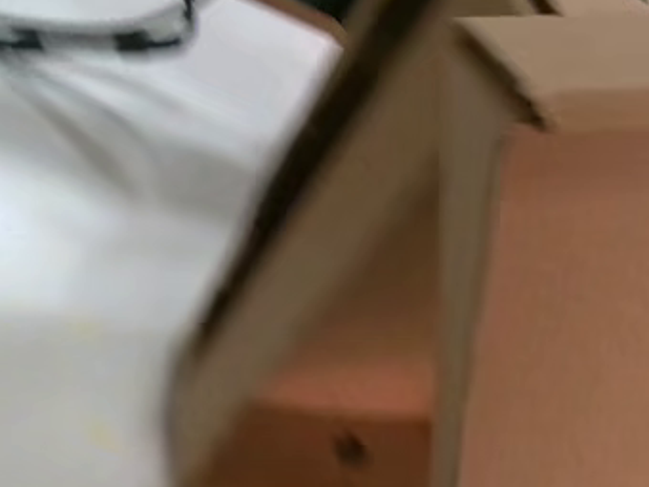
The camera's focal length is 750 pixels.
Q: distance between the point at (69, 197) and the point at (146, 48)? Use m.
About 0.115 m apart.
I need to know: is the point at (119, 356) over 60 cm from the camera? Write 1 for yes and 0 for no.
0
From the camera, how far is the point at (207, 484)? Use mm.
It's about 324 mm away.
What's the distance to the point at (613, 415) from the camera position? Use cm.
19.0 cm.
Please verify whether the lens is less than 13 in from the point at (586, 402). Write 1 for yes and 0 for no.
1
